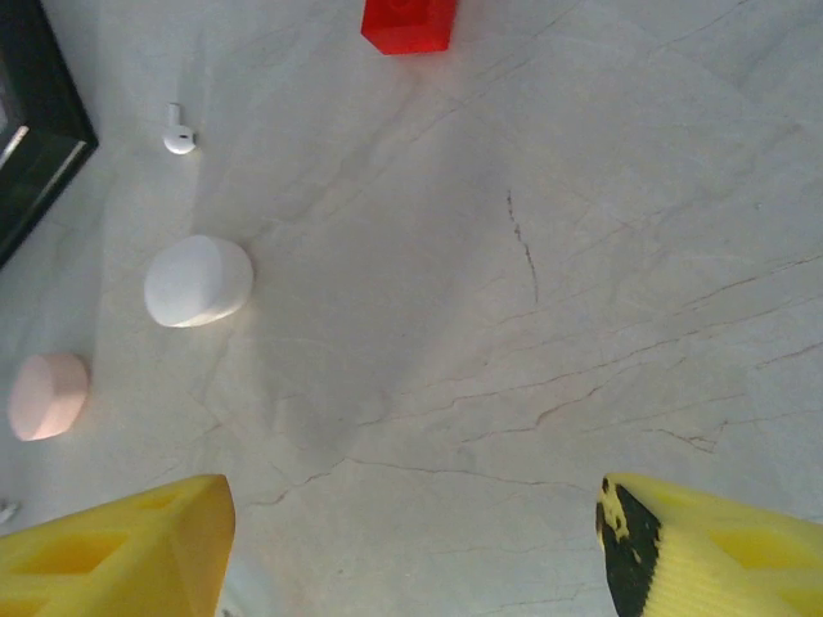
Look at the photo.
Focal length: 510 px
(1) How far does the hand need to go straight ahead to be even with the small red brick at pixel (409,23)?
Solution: 0.155 m
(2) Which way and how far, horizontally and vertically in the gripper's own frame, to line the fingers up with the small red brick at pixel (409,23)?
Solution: 0.001 m to the left / 0.086 m up
